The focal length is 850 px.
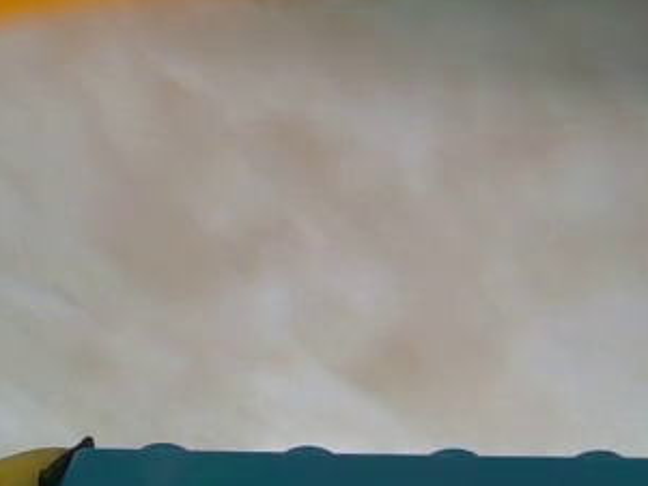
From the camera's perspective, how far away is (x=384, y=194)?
226mm

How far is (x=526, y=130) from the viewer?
210 millimetres

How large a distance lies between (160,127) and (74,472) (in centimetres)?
17.2

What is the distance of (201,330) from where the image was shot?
251 mm

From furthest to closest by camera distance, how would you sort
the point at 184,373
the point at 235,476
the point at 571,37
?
1. the point at 184,373
2. the point at 571,37
3. the point at 235,476

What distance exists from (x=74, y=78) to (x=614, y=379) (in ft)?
0.580

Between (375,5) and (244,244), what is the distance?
0.076 metres

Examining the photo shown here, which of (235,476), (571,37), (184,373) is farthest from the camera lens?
(184,373)

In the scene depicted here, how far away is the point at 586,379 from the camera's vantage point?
0.694ft

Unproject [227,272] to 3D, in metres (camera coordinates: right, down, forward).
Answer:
(-0.027, 0.008, 0.246)

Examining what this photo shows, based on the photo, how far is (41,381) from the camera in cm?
27.5

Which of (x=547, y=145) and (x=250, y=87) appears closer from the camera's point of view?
(x=547, y=145)

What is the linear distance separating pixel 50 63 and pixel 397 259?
124 mm

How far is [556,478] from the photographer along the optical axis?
0.086 metres

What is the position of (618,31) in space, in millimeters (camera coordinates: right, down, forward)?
(72, -51, 198)

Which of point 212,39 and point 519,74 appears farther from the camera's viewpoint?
point 212,39

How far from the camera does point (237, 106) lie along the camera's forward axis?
23.9 cm

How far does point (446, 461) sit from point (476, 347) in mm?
135

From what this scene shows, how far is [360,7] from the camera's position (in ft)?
0.728

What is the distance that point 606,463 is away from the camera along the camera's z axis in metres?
0.089

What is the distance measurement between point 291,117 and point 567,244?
0.082m

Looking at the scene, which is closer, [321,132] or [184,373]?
[321,132]

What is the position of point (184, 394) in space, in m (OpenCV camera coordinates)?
(-0.041, 0.044, 0.256)
